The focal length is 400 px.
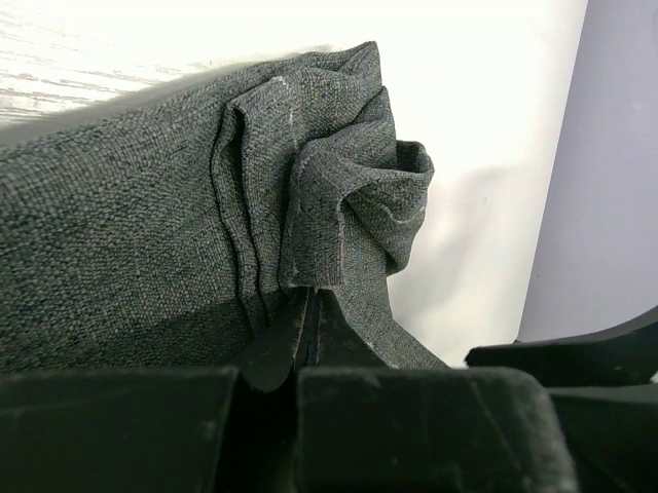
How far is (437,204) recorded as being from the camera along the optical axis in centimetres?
25.2

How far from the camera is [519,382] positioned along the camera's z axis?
0.03 m

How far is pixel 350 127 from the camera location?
138mm

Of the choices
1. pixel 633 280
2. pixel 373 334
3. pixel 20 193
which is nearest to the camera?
pixel 20 193

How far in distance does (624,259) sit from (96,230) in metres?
0.67

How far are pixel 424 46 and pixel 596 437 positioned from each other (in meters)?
0.18

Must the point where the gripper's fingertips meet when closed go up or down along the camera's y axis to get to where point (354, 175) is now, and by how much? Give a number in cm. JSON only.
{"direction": "up", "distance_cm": 4.0}

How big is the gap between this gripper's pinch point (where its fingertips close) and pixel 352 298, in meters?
0.03

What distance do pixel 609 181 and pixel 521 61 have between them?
32.4cm

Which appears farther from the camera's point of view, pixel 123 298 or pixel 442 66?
pixel 442 66

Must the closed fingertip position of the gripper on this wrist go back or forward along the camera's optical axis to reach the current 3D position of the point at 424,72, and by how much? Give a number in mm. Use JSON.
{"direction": "forward", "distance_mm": 52}

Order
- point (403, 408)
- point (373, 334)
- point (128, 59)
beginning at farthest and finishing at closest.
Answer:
point (373, 334), point (128, 59), point (403, 408)

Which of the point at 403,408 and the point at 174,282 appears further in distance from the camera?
the point at 174,282

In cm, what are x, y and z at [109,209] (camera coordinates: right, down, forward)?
(-4.6, -0.9, 8.3)

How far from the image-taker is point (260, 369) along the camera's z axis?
77 millimetres

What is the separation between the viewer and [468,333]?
1.247 feet

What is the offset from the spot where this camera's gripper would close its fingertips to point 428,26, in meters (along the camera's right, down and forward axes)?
(0.053, -0.127, 0.045)

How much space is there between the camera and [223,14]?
0.11 metres

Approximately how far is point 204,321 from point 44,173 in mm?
61

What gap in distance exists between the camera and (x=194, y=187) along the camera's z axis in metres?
0.10

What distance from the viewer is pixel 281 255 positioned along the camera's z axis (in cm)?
13.5

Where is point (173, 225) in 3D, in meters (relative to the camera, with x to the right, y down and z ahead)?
(-0.040, -0.007, 0.101)

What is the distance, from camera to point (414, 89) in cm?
19.7

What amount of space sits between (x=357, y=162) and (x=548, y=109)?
1.356 feet

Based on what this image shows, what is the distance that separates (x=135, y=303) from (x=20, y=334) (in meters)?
0.03

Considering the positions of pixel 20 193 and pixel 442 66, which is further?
pixel 442 66

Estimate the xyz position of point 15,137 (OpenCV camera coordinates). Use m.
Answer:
(-0.062, -0.023, 0.078)
